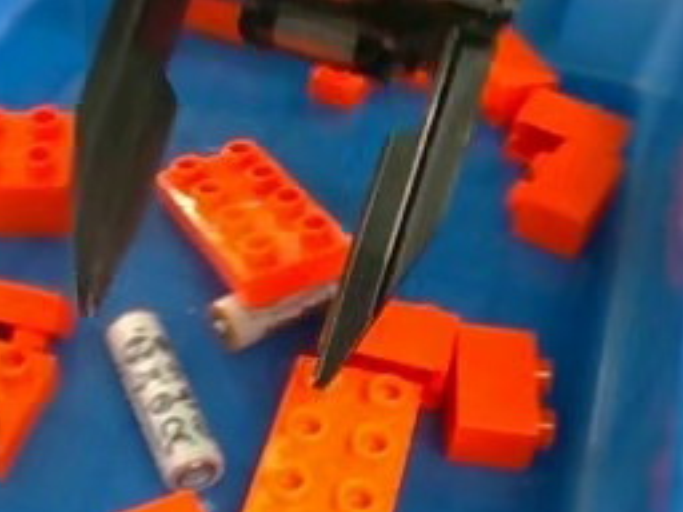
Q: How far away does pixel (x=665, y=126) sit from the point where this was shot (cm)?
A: Approximately 30.0cm.
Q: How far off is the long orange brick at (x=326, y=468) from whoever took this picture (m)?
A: Its depth is about 0.223m.
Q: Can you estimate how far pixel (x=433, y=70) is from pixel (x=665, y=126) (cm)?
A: The distance is about 10.1cm.
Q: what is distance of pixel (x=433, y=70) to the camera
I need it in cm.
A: The depth is 22.7cm.
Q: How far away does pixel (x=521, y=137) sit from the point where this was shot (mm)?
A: Close to 313mm.
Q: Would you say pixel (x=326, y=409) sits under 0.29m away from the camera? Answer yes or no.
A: Yes
